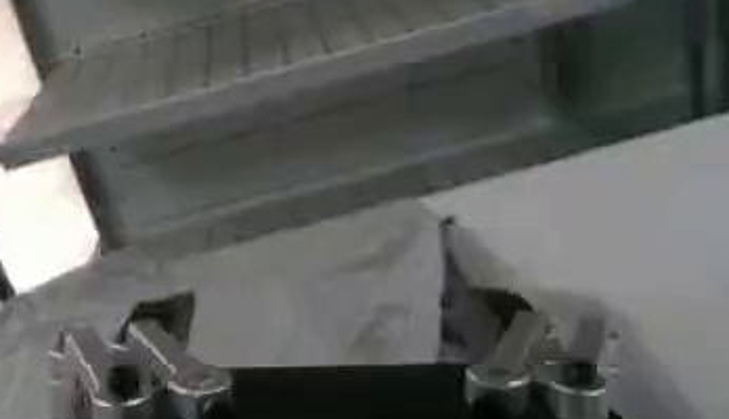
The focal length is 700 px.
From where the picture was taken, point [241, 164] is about 133.9 centimeters away.
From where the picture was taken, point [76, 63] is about 117.9 centimeters away.
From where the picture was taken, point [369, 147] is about 136.1 centimeters away.
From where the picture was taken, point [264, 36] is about 107.3 centimeters away.
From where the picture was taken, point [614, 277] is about 32.9 centimeters away.
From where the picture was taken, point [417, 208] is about 41.8 centimeters away.
